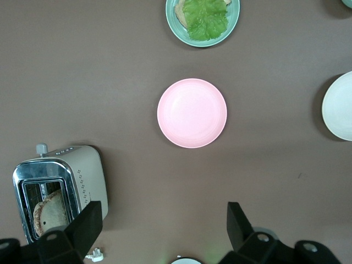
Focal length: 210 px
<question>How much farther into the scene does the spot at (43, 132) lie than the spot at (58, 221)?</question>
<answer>Roughly 6.2 inches.</answer>
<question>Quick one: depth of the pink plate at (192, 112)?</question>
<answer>Roughly 24.9 inches.</answer>
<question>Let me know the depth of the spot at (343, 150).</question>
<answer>Roughly 24.8 inches.</answer>
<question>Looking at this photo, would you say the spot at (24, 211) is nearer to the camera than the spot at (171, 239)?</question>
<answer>Yep.</answer>
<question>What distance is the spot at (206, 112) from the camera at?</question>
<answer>Roughly 24.8 inches.</answer>
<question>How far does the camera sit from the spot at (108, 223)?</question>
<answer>Roughly 27.7 inches.</answer>
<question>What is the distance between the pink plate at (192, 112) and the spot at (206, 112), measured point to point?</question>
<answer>Roughly 1.6 inches.</answer>
